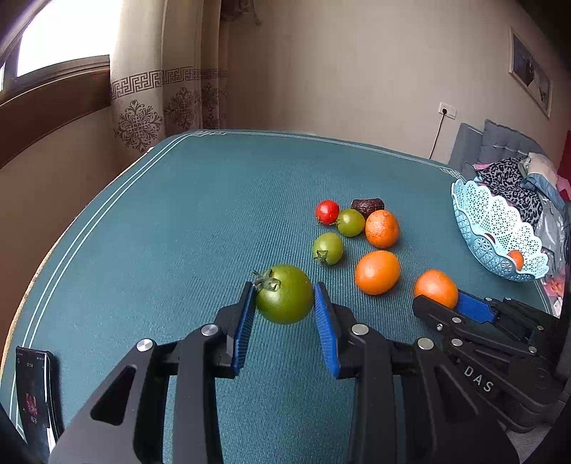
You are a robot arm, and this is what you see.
1. Guess how far the spot at pixel column 166, row 162 is from the lens. Answer in centimeters.
Approx. 32.6 centimeters.
2. Does the spot at pixel column 334, row 367 sit beyond the 3.3 centimeters mark from the camera?
Yep.
3. camera to the spot at pixel column 318, row 227 longer than camera to the spot at pixel column 263, row 94?
Nope.
4. For the spot at pixel column 219, row 210 and the spot at pixel column 286, row 156, whose distance to the camera is larger?
The spot at pixel column 286, row 156.
5. Depth reading at the spot at pixel column 366, row 126, in centimeters?
Approx. 127.9 centimeters.
6. For the log: distance between the spot at pixel column 334, row 367 and the spot at pixel column 318, row 227, in centimeters?
Approx. 18.4 centimeters.
7. How far is the spot at pixel column 286, row 156 located from the spot at pixel column 166, row 162, in centimeters?
Approx. 21.4 centimeters.
8. How far from the spot at pixel column 263, row 94 is the spot at pixel column 219, row 210, in centimeters?
Approx. 126.2 centimeters.
